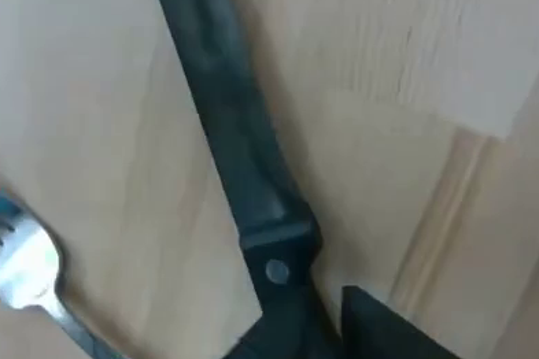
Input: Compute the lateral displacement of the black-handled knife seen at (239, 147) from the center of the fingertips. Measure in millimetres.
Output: To line the gripper up with the black-handled knife seen at (239, 147), it needs to move 22 millimetres left.
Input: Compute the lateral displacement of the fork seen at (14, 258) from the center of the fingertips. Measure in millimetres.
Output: To line the gripper up with the fork seen at (14, 258), it needs to move 91 millimetres left.
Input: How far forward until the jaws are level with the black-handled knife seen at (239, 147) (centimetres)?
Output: Only counting the approach direction, the black-handled knife seen at (239, 147) is forward of the fingertip plane by 0.9 centimetres.
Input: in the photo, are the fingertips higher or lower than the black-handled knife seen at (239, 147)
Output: The fingertips are lower in the photo.
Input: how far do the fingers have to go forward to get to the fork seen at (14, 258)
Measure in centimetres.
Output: The forward offset of the fork seen at (14, 258) from the gripper's fingertips along the approach axis is 2.2 centimetres.
